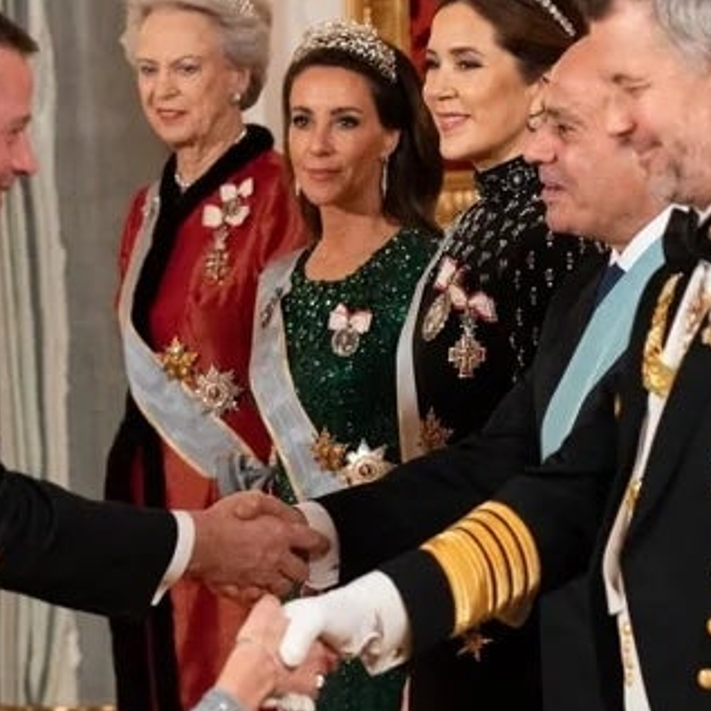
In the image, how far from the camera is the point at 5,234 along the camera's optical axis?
6451 mm

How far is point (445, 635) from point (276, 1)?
3.64 metres

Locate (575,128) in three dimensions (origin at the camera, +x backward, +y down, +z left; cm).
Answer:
(-346, -23, -22)

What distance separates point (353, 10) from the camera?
6.86m

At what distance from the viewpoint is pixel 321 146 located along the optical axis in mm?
4438

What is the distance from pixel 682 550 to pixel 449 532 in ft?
1.47

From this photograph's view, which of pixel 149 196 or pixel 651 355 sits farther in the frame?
pixel 149 196

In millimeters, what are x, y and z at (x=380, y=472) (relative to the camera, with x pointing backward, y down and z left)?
(-4275, 145, -31)

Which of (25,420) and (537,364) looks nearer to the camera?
(537,364)

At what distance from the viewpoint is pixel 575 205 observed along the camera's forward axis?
3.56 meters

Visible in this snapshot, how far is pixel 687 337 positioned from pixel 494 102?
1107mm

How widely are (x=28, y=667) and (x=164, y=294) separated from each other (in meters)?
1.73

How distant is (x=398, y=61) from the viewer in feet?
14.9

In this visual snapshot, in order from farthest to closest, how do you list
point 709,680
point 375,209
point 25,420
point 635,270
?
1. point 25,420
2. point 375,209
3. point 635,270
4. point 709,680

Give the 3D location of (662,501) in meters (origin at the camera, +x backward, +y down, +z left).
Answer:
(-3.00, 0.13, -0.27)

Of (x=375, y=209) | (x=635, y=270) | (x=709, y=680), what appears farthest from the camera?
(x=375, y=209)

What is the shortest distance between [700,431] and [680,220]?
0.21 metres

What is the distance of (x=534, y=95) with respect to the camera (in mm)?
4115

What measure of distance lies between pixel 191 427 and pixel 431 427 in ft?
2.80

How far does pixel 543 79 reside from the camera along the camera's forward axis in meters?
3.75

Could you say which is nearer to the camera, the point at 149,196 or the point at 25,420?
the point at 149,196

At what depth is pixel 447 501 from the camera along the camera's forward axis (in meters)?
3.82

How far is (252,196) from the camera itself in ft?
16.3
